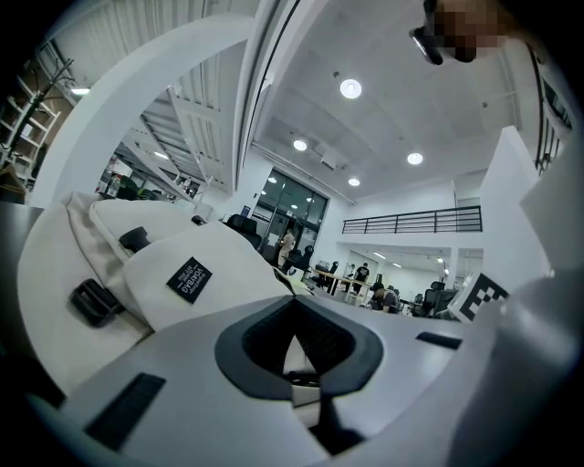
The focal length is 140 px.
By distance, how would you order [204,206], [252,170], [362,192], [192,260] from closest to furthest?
[192,260] → [204,206] → [252,170] → [362,192]

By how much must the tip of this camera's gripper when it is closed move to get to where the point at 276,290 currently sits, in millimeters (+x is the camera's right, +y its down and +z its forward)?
(-34, 46, 97)

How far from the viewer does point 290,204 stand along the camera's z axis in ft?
21.516

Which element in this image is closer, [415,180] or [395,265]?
[415,180]

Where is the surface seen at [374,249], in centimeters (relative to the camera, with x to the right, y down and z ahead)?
(373.2, 95.9, 566.8)

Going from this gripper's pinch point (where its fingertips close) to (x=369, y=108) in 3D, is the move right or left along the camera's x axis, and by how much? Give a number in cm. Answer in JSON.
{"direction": "right", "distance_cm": 249.7}

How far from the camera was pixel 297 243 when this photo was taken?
6595 millimetres

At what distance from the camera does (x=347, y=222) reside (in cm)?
714.8

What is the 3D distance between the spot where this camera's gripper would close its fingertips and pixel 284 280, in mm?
165

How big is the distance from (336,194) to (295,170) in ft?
8.603

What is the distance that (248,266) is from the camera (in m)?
0.212

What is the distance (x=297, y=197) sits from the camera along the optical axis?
671.5 cm

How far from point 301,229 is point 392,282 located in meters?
5.521

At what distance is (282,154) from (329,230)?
4.369m

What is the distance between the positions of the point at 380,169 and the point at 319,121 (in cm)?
336.5

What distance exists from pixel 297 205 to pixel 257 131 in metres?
3.713

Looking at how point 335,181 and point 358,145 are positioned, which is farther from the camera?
point 335,181

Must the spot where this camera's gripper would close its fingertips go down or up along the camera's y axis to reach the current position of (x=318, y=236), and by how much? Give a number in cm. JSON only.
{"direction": "down", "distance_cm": 35.8}

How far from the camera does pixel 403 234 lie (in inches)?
164.73

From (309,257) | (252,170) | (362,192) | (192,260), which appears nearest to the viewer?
(192,260)

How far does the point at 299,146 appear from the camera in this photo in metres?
4.909

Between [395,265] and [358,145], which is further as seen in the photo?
[395,265]

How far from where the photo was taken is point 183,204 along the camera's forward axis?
14.106 ft

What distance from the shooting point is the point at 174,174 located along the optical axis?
167.44 inches

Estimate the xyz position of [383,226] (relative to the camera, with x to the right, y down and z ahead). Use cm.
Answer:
(380.2, -7.2, 511.6)

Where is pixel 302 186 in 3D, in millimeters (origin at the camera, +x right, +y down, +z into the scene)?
(520, -2144, 6835)

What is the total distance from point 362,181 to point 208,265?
25.307 feet
